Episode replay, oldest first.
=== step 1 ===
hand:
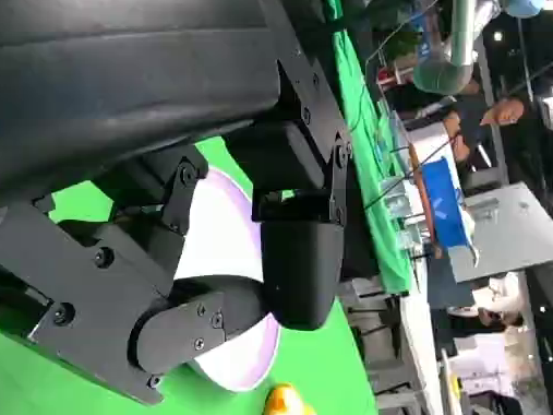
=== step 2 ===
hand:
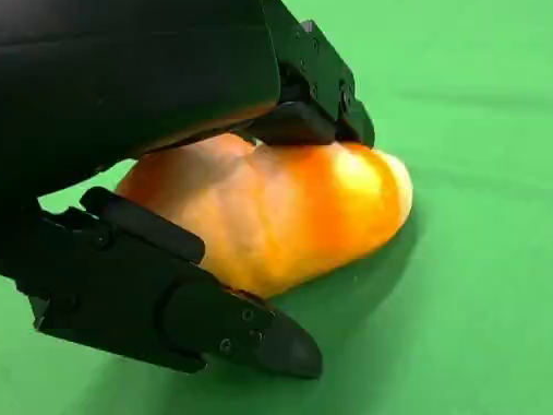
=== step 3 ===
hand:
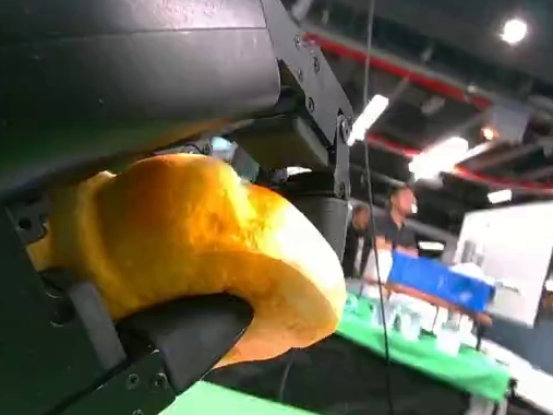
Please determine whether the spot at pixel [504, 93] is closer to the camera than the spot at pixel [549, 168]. Yes.
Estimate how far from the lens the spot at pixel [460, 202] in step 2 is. The camera is 6.2 in from the spot at pixel [460, 202] in step 2.
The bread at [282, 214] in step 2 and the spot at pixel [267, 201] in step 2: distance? Roughly 0.2 in in a straight line.
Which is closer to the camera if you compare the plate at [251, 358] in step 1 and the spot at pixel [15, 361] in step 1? The spot at pixel [15, 361] in step 1, I think.
